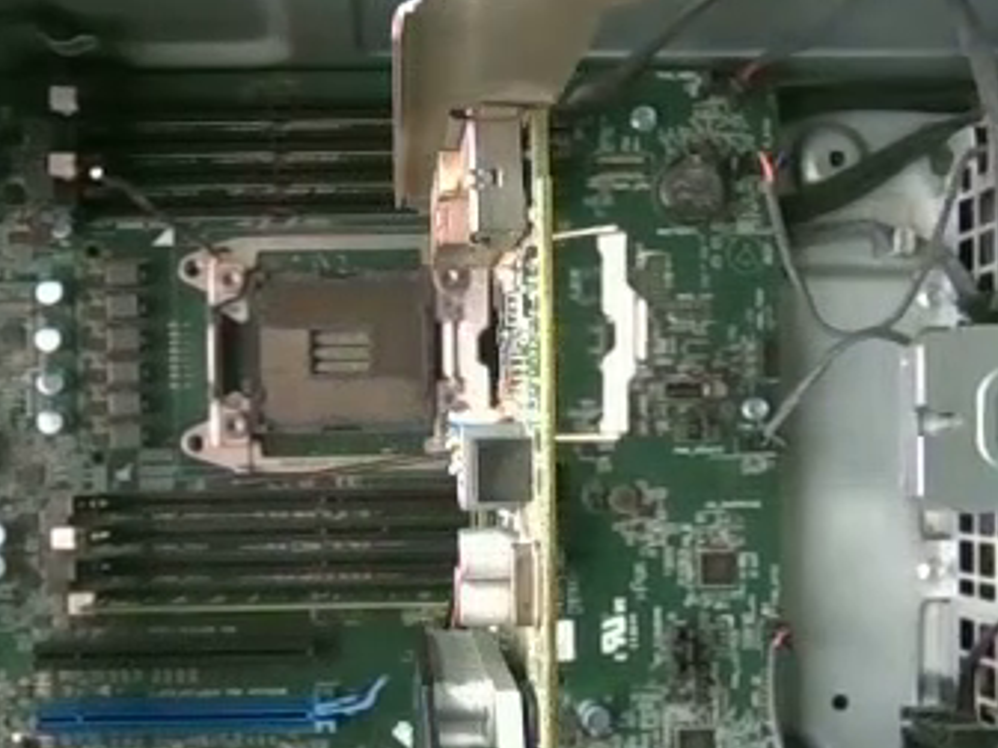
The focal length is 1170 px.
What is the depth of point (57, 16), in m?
0.341
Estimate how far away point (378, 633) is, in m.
0.383
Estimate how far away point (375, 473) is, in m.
0.380
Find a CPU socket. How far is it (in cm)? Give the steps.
Location: (346, 348)
Edges: (333, 239), (338, 465)
Size in the image = sqrt((338 - 333)^2 + (465 - 239)^2) = 226 px
Actual size ≈ 7.3 cm
Distance = focal length * actual size / size in the image = 1170 * 7.3 / 226 = 37.8 cm
